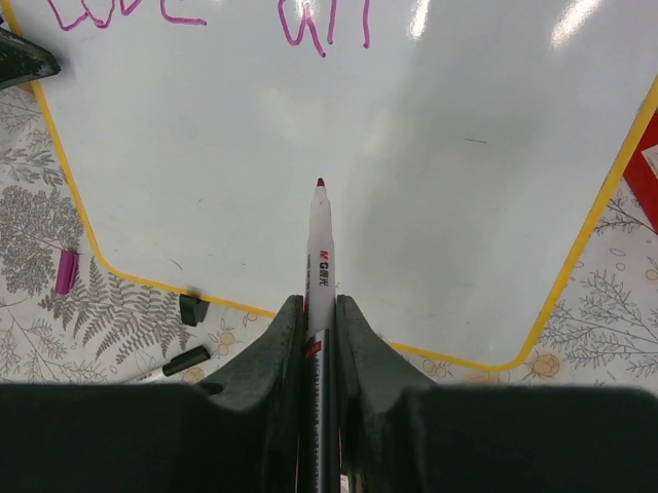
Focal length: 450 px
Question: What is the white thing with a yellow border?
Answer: It is a whiteboard.

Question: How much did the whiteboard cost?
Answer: Can't tell from the photo.

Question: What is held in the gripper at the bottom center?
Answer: A marker with a red tip.

Question: Which of these two is further from the camera: the white marker at (321,247), the board at (417,154)?
Answer: The board lies farther out.

Question: Which lies at a shorter distance from the camera: pixel (561,214) or pixel (130,107)?
Answer: Pretty sure it's pixel (561,214).

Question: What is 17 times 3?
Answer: It's 51.

